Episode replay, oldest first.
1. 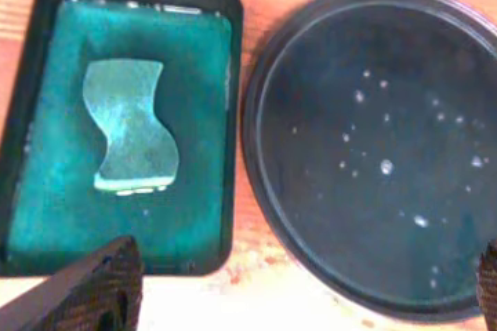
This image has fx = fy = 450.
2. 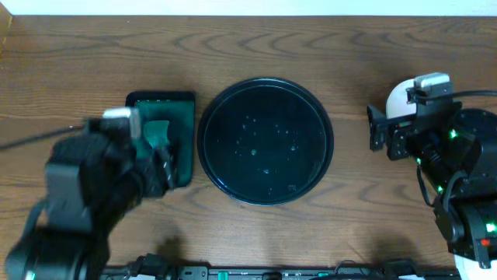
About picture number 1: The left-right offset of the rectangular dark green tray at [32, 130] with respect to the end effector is 24 centimeters to the left.
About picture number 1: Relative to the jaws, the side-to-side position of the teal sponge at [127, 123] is 16 centimeters to the left.
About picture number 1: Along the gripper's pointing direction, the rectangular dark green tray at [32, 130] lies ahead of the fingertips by 27 centimeters.
